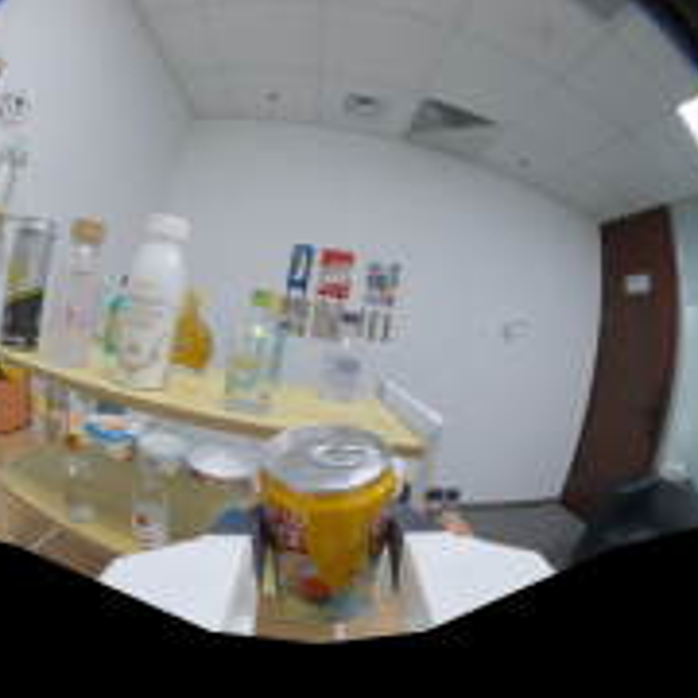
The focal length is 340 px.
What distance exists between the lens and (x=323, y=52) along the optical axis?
1237 mm

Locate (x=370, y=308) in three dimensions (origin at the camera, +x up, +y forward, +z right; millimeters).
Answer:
(252, 2099, 135)

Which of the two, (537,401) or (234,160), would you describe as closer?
(234,160)

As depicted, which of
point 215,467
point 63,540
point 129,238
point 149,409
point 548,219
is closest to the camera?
point 149,409

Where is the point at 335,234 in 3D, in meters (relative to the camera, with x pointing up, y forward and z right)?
(0.719, 2.047, -0.077)

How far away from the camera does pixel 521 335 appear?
2.244 metres

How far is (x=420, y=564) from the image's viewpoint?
7.8 cm

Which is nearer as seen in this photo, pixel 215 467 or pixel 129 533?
pixel 129 533

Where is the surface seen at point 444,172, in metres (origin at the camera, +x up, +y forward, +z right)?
(1.241, 2.111, 0.701)

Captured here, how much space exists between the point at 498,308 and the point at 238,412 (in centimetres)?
229.4

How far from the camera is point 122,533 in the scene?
25.3cm

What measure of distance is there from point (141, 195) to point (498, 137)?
2254mm

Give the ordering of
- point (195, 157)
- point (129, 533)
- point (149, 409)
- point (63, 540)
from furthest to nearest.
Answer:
point (195, 157) > point (63, 540) > point (129, 533) > point (149, 409)

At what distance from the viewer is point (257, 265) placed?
199.7 cm

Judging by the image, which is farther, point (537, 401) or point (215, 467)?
point (537, 401)

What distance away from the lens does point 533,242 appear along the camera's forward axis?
222.4 cm

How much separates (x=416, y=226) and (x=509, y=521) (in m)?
2.229

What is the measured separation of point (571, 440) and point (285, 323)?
2.541 meters

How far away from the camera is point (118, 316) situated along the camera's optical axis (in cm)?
33.2

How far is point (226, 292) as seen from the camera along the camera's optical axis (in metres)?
1.981

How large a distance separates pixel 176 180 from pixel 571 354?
325.4 cm

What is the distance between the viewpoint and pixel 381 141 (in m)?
2.048

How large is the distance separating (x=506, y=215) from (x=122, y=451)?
260.7 centimetres
